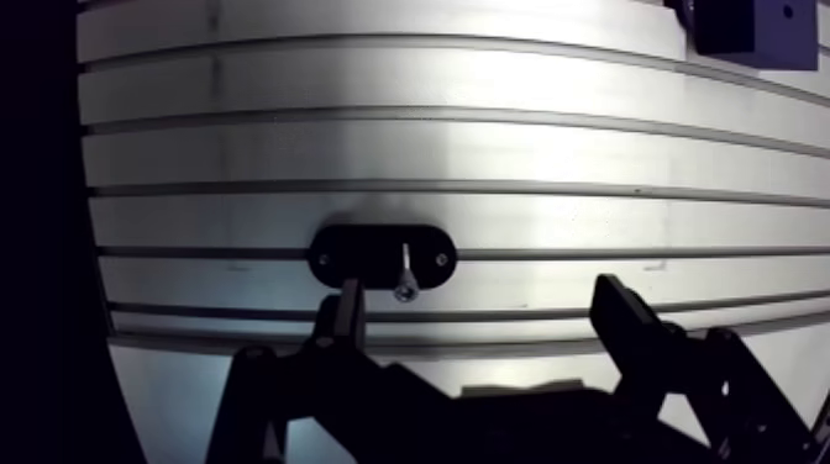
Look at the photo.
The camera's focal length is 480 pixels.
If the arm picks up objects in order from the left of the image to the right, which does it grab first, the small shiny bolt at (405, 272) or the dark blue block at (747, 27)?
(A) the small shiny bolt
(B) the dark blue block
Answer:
A
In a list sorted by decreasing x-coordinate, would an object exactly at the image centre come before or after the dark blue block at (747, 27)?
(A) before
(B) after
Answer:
B
